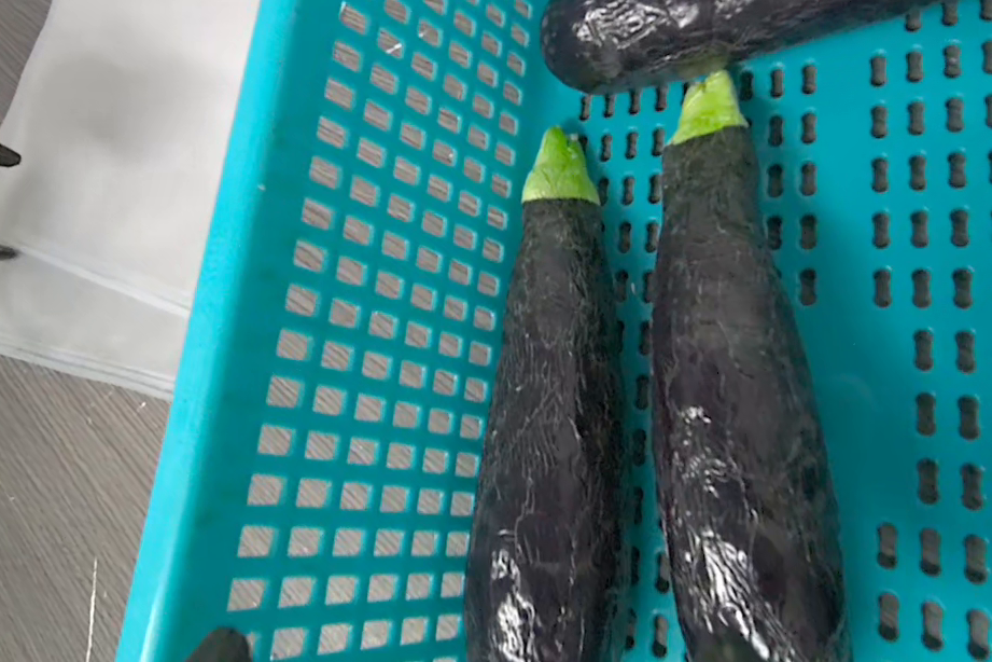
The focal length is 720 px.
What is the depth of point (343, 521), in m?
0.183
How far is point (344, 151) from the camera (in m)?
0.192
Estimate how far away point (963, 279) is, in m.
0.188
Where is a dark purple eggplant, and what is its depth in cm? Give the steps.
Position in the image: (544, 578)
Edge pixels: (487, 432), (619, 439)
Size in the image = sqrt((619 - 487)^2 + (439 - 432)^2) = 132 px
True size: about 3.5 cm
Distance = focal length * true size / size in the image = 720 * 3.5 / 132 = 19.1 cm
